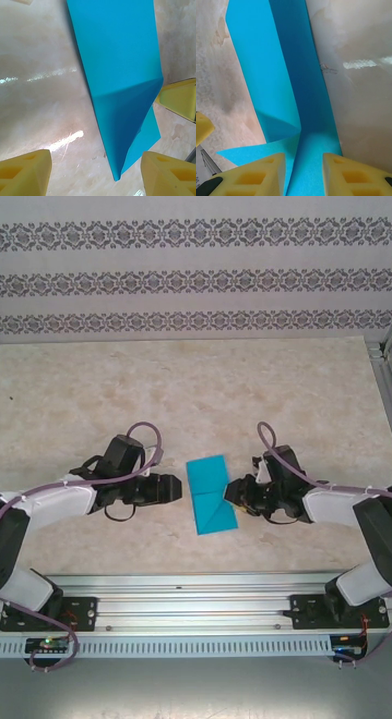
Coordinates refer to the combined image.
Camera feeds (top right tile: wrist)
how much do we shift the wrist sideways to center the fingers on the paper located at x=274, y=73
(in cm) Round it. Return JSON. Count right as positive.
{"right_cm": -2}

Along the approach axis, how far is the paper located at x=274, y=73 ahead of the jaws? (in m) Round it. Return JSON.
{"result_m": 0.05}

